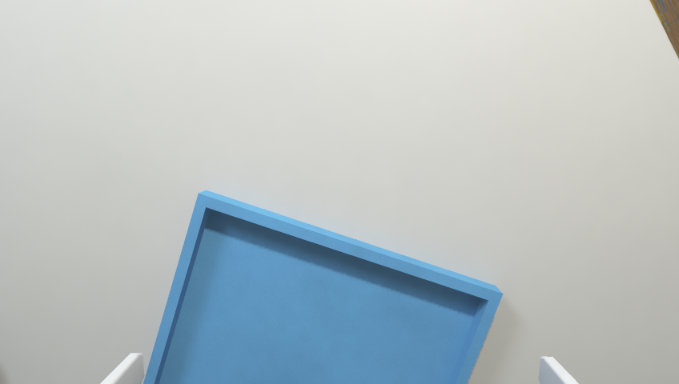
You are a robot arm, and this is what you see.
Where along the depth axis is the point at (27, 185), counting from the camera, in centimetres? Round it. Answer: I'd say 25 cm.
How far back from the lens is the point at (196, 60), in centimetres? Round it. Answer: Roughly 24 cm.
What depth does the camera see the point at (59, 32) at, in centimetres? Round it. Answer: Its depth is about 24 cm.
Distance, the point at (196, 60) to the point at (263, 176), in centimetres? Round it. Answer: Somewhere around 7 cm.
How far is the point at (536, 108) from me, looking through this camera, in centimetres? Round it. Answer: Its depth is about 23 cm.
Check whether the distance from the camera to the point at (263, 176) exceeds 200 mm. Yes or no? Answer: Yes.
